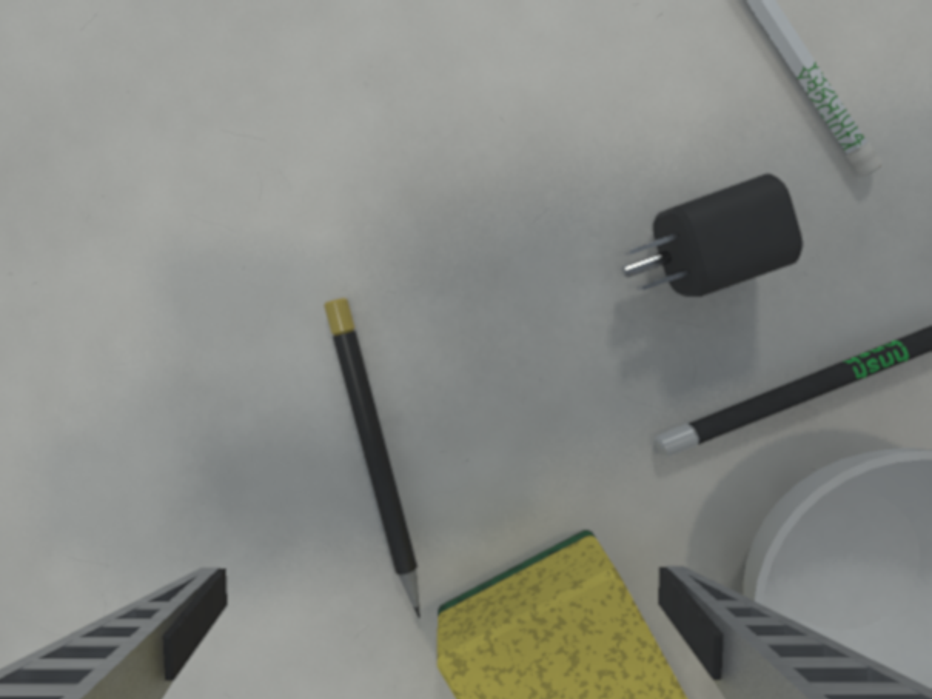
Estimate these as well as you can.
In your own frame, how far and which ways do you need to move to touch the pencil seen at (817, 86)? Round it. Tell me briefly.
13 cm right, 14 cm up and 9 cm forward, gripper frame.
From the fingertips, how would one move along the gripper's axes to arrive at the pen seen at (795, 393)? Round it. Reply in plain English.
13 cm right, 3 cm up and 9 cm forward from the fingertips.
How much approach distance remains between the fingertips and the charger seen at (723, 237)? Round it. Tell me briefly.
The charger seen at (723, 237): 7 cm.
